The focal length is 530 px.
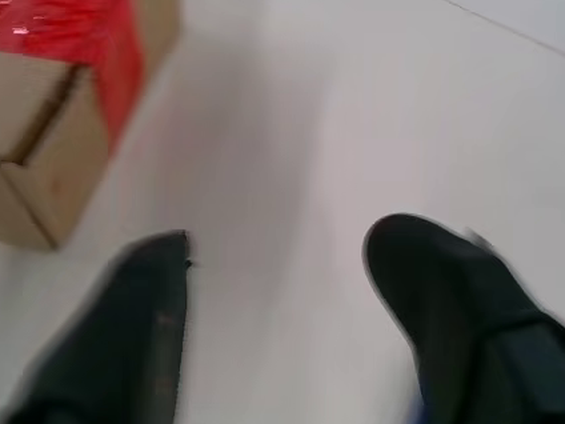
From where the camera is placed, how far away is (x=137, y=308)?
0.225 ft

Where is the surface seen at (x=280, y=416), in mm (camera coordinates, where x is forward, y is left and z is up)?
(166, 1, -64)

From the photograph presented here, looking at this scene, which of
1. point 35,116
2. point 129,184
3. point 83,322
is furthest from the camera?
point 129,184

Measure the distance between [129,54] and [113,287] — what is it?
6.60 inches

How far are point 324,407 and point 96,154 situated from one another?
0.129m

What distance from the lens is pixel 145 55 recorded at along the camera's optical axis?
234mm

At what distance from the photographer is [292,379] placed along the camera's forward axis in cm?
17.2

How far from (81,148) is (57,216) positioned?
0.027m

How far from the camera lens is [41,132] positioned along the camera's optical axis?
167 millimetres

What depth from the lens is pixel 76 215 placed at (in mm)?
207

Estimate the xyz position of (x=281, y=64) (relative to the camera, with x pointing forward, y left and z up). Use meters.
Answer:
(0.268, 0.001, 0.076)

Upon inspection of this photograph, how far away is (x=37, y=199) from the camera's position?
17.2 cm

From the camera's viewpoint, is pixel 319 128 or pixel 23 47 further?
pixel 319 128

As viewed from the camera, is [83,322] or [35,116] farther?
[35,116]

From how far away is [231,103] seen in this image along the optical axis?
0.831 feet

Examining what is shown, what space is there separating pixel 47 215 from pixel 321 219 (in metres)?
0.104

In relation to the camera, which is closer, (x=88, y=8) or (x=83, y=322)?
(x=83, y=322)

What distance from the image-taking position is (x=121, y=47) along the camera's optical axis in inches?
8.16

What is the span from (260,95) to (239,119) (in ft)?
0.060

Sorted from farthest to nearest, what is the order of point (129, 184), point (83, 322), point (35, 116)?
point (129, 184), point (35, 116), point (83, 322)

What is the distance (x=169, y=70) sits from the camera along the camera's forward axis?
0.873 ft

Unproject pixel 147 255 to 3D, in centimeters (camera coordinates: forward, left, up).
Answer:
(8.1, 2.1, -0.7)

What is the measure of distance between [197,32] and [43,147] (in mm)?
143
